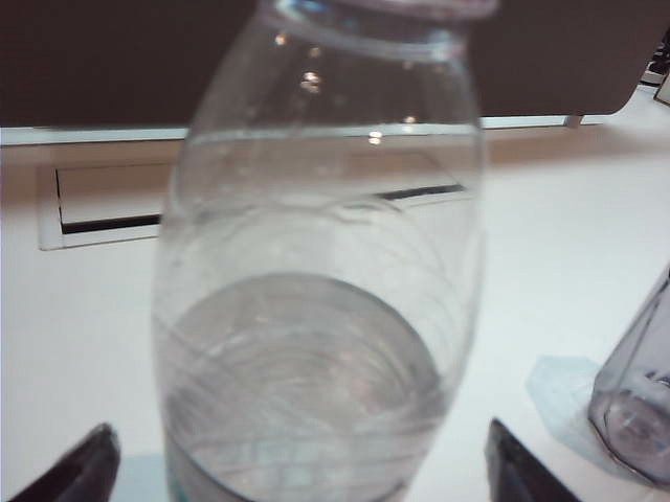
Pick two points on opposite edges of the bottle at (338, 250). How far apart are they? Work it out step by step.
Physical size ≈ 24.9 cm
Opposite edges: (159, 242), (478, 257)
Size in pixels = √((478 − 159)² + (257 − 242)²) = 319 px
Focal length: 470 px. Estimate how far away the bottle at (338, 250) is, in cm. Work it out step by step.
Depth = focal length × physical size / size in pixels = 470 × 24.9 / 319 = 36.7 cm
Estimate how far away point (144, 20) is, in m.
0.385
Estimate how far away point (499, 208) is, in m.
0.476
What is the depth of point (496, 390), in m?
0.284
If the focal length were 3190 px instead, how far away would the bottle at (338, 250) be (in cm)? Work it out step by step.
Depth = focal length × physical size / size in pixels = 3190 × 24.9 / 319 = 249.0 cm
